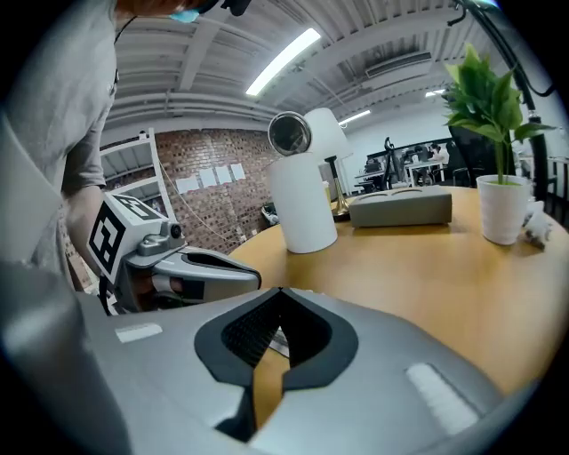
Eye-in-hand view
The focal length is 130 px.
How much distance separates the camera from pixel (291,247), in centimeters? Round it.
around 33 cm
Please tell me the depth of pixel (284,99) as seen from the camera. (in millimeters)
around 2114 mm
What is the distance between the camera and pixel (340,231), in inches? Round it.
around 15 in
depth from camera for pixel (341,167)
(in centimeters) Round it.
around 468 cm
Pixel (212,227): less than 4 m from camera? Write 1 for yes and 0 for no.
1
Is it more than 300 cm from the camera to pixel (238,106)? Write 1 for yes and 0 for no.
0
